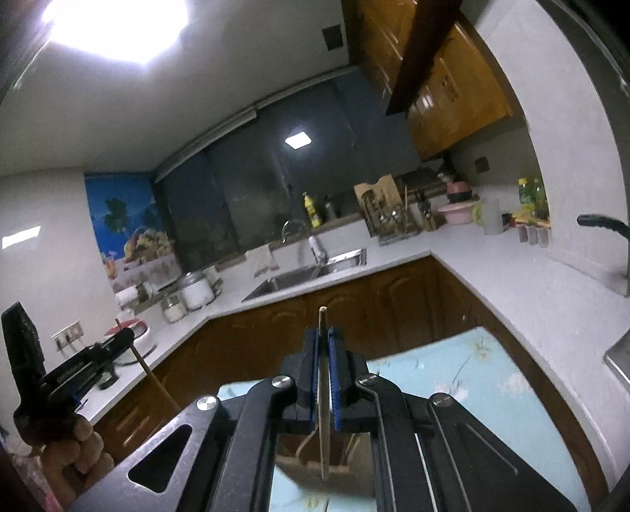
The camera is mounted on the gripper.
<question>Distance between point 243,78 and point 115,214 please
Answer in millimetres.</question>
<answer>About 1536 mm, straight-line.</answer>
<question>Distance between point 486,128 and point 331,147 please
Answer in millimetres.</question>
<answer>About 1313 mm, straight-line.</answer>
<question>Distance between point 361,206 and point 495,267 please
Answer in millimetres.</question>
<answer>About 995 mm, straight-line.</answer>
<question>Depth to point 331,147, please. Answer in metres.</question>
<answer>Estimated at 1.749 m.</answer>
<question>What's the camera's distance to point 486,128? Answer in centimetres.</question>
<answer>It's about 63.0 cm away.</answer>
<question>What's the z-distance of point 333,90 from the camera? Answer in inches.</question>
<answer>That's 63.3 in.</answer>
